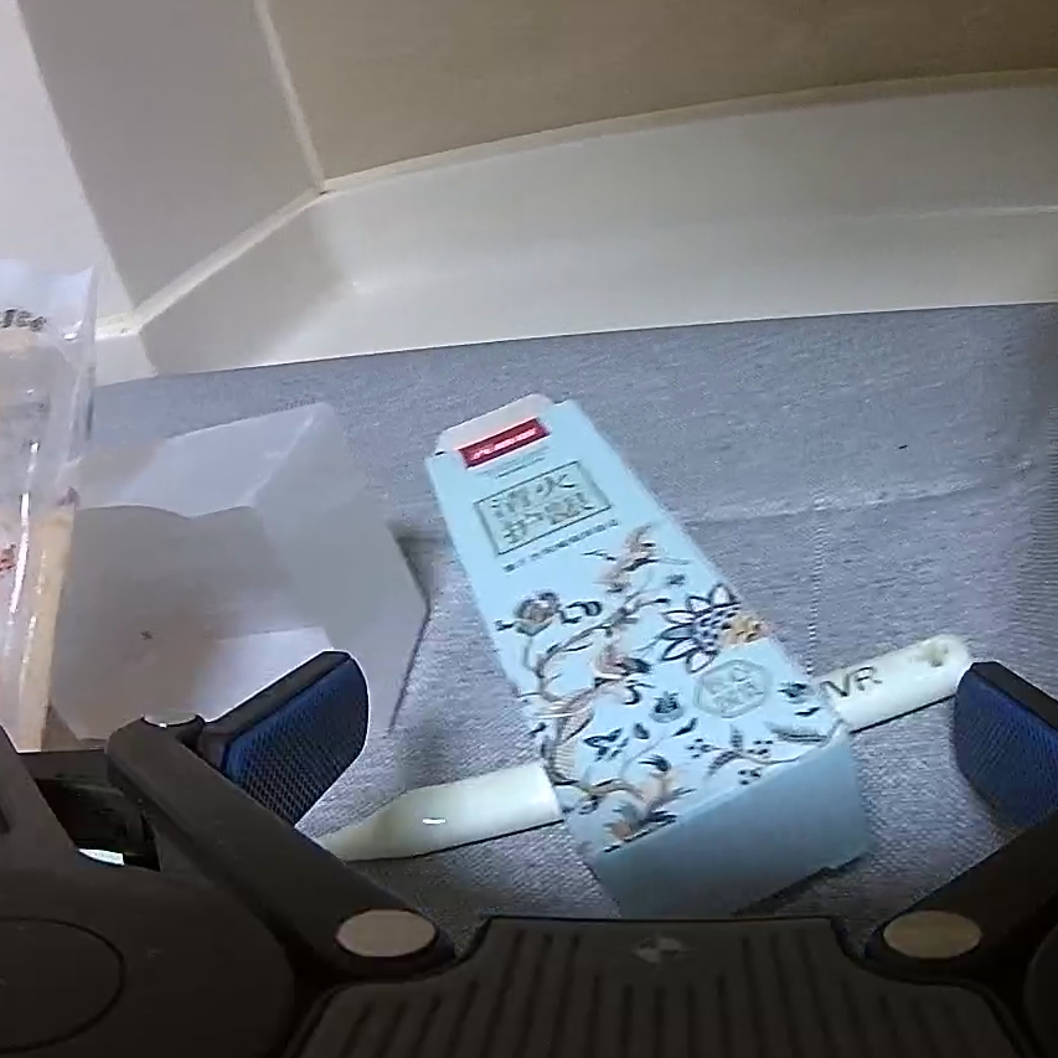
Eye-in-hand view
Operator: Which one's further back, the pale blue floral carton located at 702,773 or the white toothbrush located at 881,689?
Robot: That's the white toothbrush.
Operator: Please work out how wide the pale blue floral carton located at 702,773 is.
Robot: Around 3.6 centimetres across.
